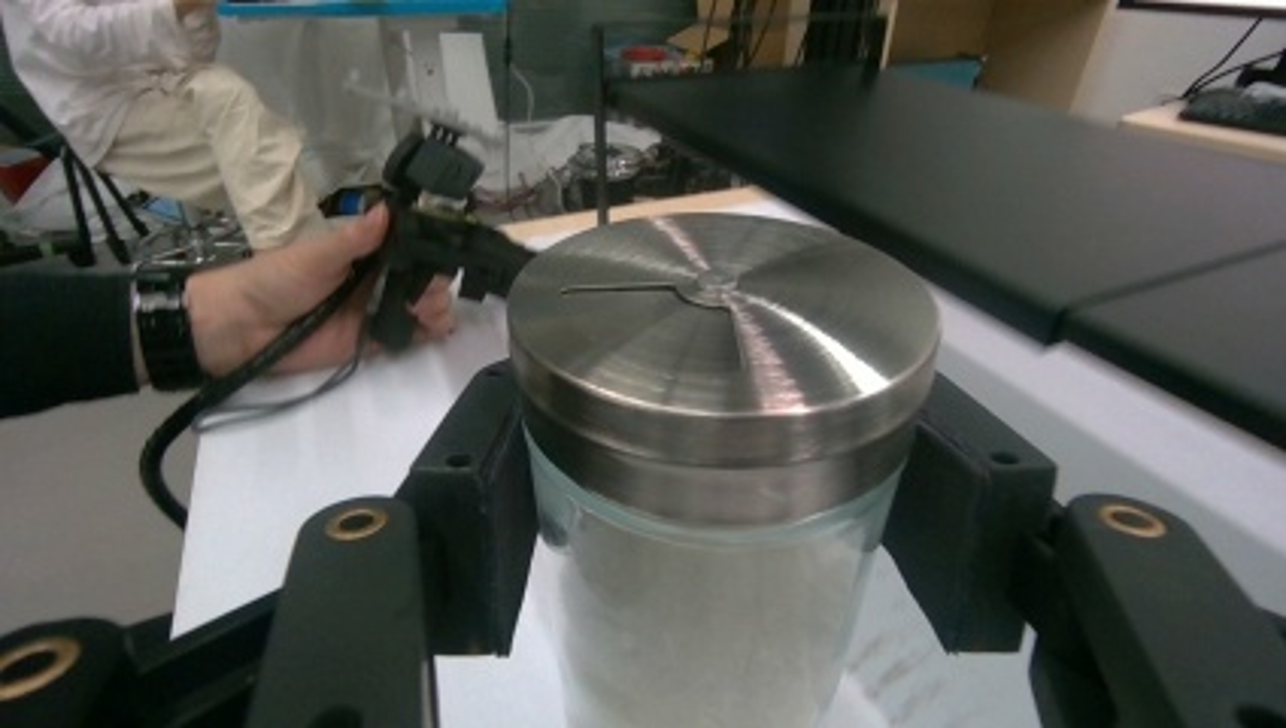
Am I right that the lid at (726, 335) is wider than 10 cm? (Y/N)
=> N
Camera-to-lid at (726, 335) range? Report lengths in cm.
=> about 7.8 cm
